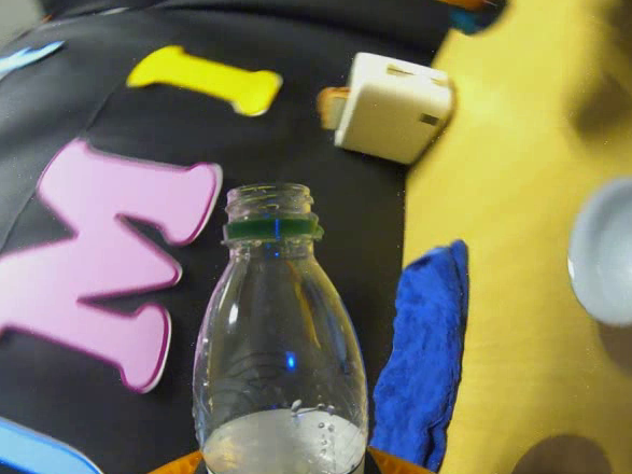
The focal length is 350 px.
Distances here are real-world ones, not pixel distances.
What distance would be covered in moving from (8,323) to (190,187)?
1.098ft

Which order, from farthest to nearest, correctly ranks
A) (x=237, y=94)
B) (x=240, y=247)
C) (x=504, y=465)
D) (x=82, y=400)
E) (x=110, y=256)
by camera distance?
1. (x=237, y=94)
2. (x=110, y=256)
3. (x=82, y=400)
4. (x=504, y=465)
5. (x=240, y=247)

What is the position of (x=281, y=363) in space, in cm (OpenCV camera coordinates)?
(-0.9, 3.7, 8.4)

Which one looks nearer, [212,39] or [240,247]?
[240,247]

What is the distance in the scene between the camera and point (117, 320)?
1.173 ft

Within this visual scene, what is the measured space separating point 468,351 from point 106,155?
564mm

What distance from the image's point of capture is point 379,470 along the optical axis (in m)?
0.096

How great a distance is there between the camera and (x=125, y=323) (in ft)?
1.176

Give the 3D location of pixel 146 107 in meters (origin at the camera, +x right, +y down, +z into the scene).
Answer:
(-0.283, -0.275, 0.525)

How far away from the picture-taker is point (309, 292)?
0.313ft

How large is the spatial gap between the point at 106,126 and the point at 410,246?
1.796ft

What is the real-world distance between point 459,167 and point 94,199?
503 millimetres

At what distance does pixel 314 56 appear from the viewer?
0.712 meters

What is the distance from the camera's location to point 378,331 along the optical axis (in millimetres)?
477

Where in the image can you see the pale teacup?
(629, 250)

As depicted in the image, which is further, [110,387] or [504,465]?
[110,387]

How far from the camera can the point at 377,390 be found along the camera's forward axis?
0.401 metres

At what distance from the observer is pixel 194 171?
48.4 centimetres
